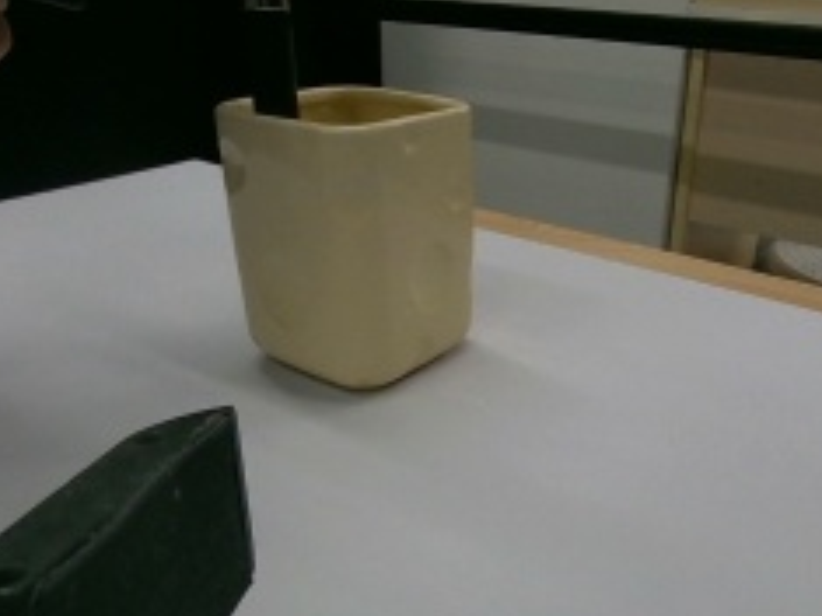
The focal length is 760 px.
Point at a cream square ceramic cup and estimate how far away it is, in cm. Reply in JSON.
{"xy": [348, 180], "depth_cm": 27.1}
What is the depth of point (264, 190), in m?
0.288
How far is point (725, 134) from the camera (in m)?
1.454
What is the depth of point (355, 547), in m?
0.235
